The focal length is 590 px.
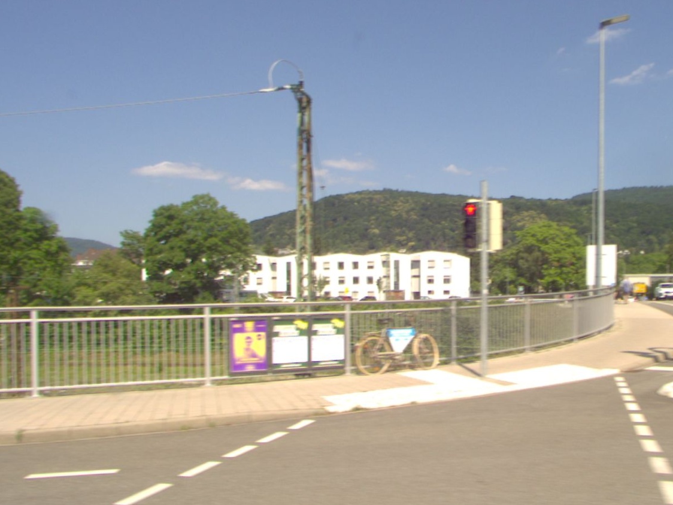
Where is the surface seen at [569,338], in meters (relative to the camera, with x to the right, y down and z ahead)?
(6.03, 2.12, 14.50)

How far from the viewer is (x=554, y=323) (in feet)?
45.7

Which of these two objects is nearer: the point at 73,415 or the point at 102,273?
the point at 73,415

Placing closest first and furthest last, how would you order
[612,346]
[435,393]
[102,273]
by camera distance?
[435,393], [612,346], [102,273]

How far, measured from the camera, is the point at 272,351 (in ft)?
33.3

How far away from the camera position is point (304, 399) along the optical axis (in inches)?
334

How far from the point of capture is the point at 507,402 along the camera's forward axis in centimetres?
812

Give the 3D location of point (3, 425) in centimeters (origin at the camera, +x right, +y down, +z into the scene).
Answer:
(-388, 197, 733)

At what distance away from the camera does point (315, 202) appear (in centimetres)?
2033

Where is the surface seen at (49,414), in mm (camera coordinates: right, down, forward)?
(-3608, 1992, 7862)

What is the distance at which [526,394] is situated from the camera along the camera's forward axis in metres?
8.73

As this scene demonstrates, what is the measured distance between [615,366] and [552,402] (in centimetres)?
419

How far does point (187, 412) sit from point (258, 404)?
952 mm

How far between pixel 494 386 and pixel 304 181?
1238cm

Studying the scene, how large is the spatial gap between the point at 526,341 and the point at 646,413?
6301 millimetres

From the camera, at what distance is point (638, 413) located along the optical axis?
6865mm

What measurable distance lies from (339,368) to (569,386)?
406 cm

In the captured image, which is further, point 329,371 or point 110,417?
point 329,371

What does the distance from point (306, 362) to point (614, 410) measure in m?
5.22

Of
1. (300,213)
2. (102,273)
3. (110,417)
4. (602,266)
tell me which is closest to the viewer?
(110,417)

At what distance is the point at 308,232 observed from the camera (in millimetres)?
19800

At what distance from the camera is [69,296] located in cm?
8379

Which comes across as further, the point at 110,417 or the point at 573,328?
the point at 573,328
